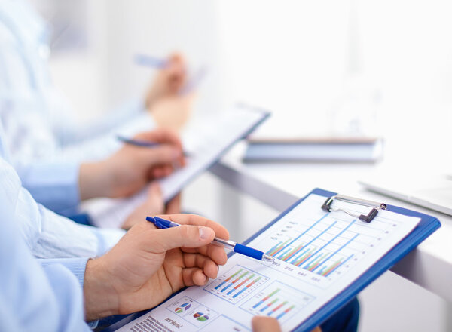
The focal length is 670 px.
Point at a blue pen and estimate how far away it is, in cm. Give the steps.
Position in the image: (217, 241)
Opposite edges: (146, 216), (274, 259)
Span in the image = sqrt((274 - 146)^2 + (259 - 216)^2) = 135 px
True span: about 13.0 cm
Depth = focal length * true span / span in the image = 670 * 13.0 / 135 = 64.5 cm
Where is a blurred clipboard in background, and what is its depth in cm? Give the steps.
Position in the image: (198, 160)
Opposite edges: (96, 225), (261, 109)
Span in the image = sqrt((261 - 96)^2 + (225 - 109)^2) = 202 px
True span: about 31.7 cm
Depth = focal length * true span / span in the image = 670 * 31.7 / 202 = 105.1 cm
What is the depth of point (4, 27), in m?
1.177
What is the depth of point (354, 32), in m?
1.330
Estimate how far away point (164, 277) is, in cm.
67.3
